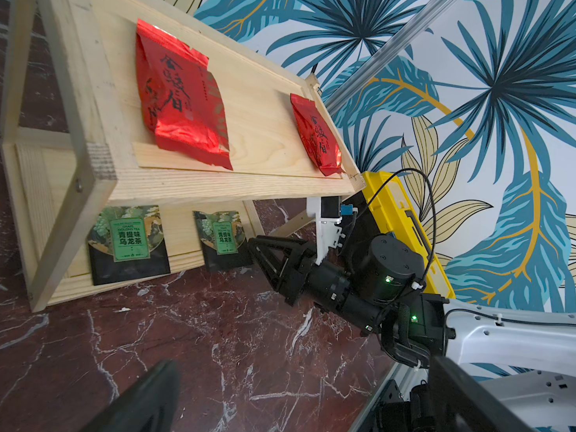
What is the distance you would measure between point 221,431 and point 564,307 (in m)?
0.741

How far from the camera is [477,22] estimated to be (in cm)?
63.9

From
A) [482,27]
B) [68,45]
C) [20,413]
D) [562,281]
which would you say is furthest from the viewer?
[482,27]

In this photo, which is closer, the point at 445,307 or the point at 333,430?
the point at 445,307

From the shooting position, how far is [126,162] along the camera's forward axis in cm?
15.5

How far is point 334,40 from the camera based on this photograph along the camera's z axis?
0.683 meters

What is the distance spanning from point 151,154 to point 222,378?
301 mm

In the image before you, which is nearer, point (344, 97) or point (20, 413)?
point (20, 413)

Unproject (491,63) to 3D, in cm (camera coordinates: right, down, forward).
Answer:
(50.3, -35.2, 62.4)

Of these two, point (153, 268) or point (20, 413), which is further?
point (153, 268)

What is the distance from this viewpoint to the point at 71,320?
0.279 metres

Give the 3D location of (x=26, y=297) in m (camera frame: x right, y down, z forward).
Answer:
(-0.248, 0.073, 0.265)

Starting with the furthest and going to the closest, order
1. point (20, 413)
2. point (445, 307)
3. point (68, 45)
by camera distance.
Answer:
point (445, 307) > point (20, 413) > point (68, 45)

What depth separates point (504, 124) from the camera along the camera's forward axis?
612 millimetres

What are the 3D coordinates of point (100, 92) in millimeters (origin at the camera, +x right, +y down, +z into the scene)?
(-106, -66, 158)

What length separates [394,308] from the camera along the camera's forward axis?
0.321 m

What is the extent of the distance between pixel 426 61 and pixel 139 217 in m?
0.797

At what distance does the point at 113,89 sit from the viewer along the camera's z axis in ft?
0.550

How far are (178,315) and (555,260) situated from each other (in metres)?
0.778

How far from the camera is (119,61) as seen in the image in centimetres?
18.4

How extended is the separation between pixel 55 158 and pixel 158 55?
21.7 centimetres

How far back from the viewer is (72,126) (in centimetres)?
14.6

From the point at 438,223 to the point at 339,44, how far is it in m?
0.532
